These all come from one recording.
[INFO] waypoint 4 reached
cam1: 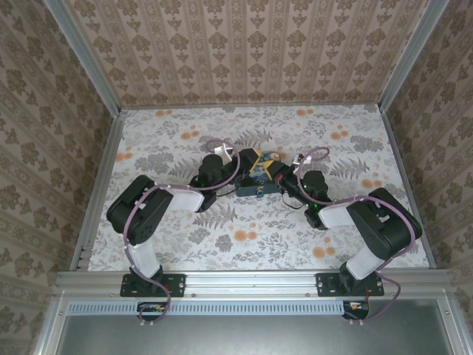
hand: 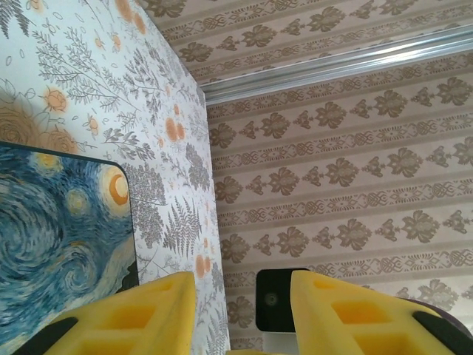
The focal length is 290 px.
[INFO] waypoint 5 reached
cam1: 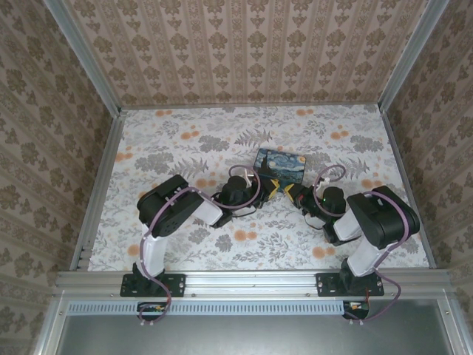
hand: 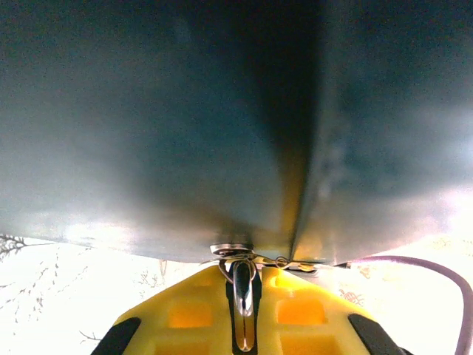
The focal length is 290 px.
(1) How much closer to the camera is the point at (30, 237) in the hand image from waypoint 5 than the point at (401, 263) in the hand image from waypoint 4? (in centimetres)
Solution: 50.5 centimetres.
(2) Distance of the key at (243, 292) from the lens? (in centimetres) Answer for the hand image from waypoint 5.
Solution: 7.4 centimetres.
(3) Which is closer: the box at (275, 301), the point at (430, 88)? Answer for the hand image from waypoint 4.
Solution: The box at (275, 301).
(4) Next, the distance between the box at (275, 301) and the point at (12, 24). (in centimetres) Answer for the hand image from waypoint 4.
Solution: 27.5 centimetres.
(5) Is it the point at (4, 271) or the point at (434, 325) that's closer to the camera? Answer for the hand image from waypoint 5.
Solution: The point at (4, 271).
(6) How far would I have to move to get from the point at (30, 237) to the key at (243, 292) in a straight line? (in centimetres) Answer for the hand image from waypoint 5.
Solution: 7.2 centimetres.
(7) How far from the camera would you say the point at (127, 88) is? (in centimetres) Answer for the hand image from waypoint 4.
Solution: 35.5 centimetres.
